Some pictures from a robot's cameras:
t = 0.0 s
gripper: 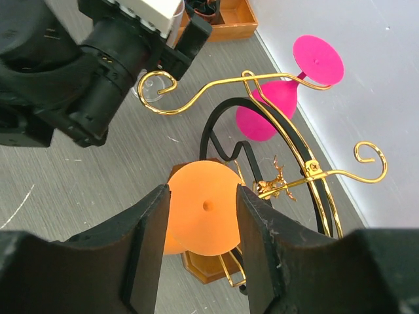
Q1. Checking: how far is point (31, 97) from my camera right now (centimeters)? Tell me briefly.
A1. The picture puts point (31, 97) at a depth of 17.8 centimeters.

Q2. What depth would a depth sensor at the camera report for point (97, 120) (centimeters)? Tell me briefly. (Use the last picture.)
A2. The range from the camera to point (97, 120) is 22.1 centimeters.

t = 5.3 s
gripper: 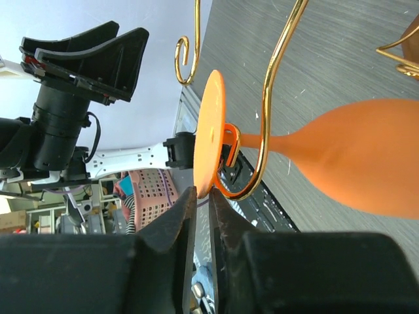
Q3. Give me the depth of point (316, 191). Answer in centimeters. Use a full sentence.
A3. From the look of it, point (316, 191) is 42.5 centimeters from the camera.

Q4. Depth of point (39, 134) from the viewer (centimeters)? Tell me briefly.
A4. Point (39, 134) lies at roughly 30.8 centimeters from the camera.

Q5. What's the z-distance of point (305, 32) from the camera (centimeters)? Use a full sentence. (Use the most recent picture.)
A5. From the look of it, point (305, 32) is 41.4 centimeters from the camera.

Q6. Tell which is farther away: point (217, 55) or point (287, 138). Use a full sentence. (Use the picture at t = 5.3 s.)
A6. Out of point (217, 55) and point (287, 138), the one further from the camera is point (217, 55).

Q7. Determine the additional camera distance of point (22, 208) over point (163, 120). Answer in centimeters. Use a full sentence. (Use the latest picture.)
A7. The front-to-back separation from point (163, 120) back to point (22, 208) is 249.3 centimeters.

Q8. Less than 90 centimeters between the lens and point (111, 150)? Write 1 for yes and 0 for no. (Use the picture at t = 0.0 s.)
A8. 1

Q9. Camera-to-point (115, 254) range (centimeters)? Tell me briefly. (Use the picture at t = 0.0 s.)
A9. Point (115, 254) appears at a camera distance of 6.4 centimeters.

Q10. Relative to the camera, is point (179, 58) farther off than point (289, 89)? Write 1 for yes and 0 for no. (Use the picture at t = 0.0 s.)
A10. 0

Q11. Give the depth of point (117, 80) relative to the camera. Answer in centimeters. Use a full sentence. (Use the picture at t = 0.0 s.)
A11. From where the picture was taken, point (117, 80) is about 22.9 centimeters away.

